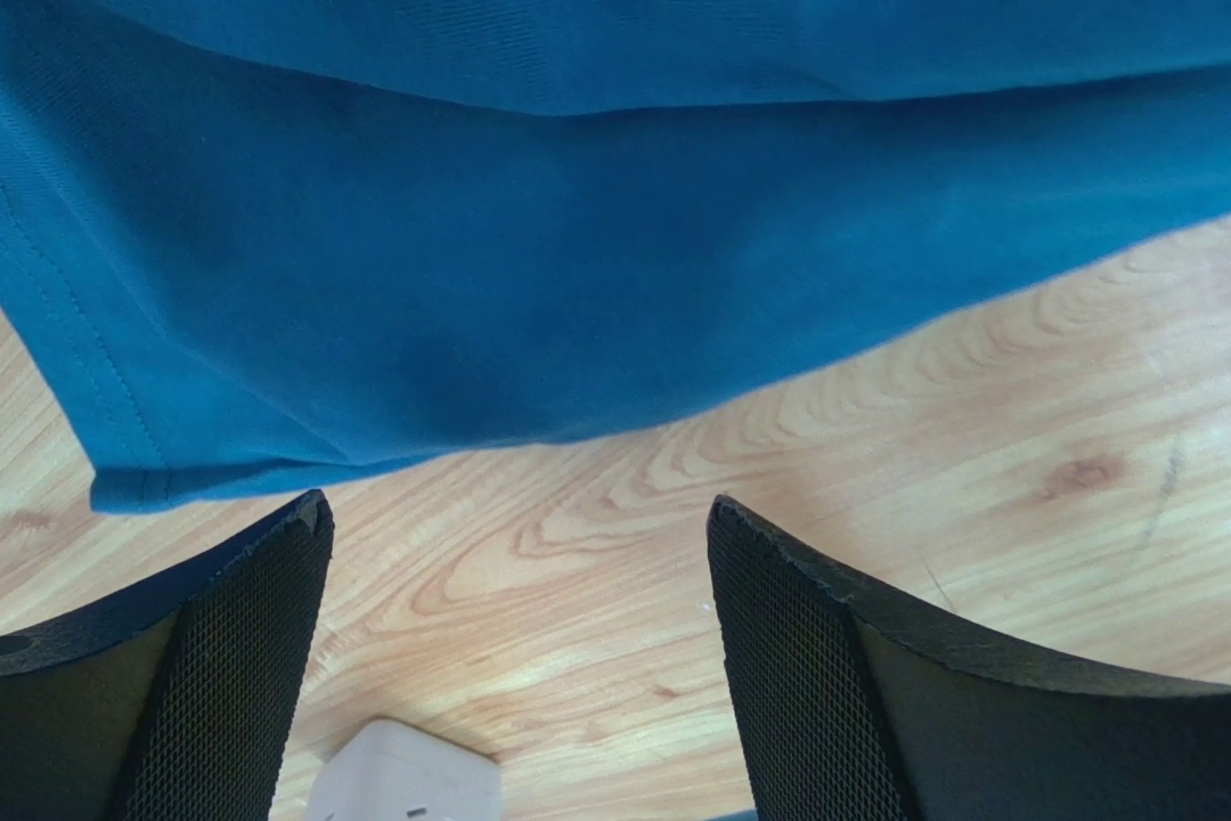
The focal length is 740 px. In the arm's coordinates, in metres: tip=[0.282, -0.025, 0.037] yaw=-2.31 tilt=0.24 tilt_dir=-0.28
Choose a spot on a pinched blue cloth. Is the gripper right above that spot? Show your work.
Pinched blue cloth: pixel (376, 235)
Going straight down, the gripper lands at: (530, 436)
Gap right in the image ≈ -0.030 m
Gap up in the image ≈ 0.047 m
Image right, in the arm's axes = (cos(yaw), sin(yaw)) = (cos(-2.31), sin(-2.31)) = (-0.674, -0.739)
Image up, in the arm's axes = (-sin(yaw), cos(yaw)) = (0.739, -0.674)
Move = gap right × image right + gap up × image up = -0.030 × (-0.674, -0.739) + 0.047 × (0.739, -0.674) = (0.055, -0.010) m
New position = tip + move = (0.282, -0.025) + (0.055, -0.010) = (0.337, -0.035) m
Distance to move = √(0.055² + (-0.010)²) = 0.056 m
Lined up (within 0.02 m)? 0.056 ≥ 0.02, so no
